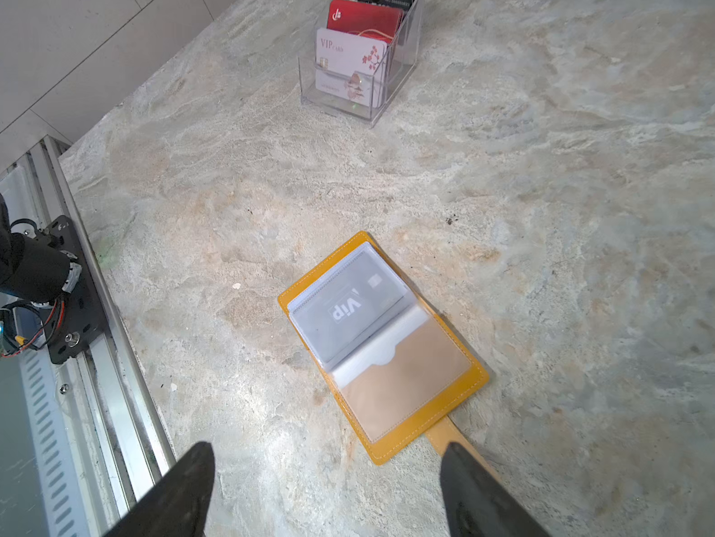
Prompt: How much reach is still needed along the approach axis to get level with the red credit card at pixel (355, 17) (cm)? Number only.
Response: 34.6

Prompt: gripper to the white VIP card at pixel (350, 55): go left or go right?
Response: right

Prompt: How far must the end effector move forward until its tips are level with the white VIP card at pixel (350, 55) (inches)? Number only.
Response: 13.1

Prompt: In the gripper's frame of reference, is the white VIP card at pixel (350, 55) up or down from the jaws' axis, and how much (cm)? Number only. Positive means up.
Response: 14.7

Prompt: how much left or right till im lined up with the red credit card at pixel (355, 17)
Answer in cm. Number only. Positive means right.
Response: 4.1

